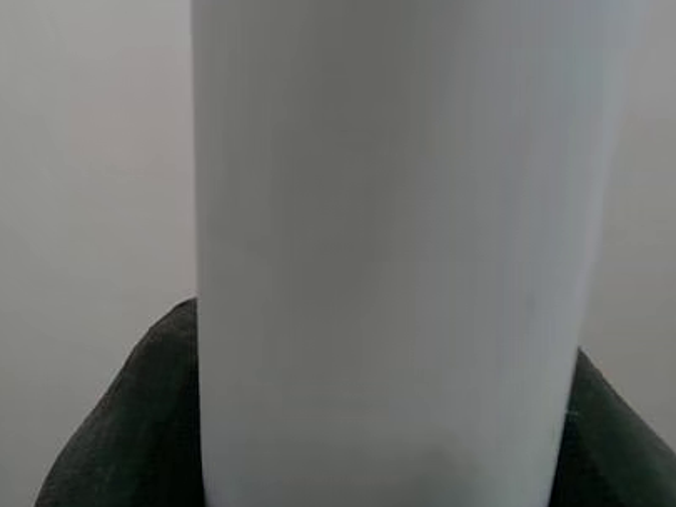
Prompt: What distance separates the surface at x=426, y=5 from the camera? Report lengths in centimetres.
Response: 5.7 centimetres

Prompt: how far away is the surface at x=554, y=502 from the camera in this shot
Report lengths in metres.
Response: 0.067 metres

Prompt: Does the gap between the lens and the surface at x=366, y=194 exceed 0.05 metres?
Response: yes

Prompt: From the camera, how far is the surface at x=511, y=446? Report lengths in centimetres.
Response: 6.2 centimetres

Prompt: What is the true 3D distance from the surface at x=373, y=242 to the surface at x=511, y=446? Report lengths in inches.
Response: 0.9 inches

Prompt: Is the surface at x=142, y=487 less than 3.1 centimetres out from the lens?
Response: no

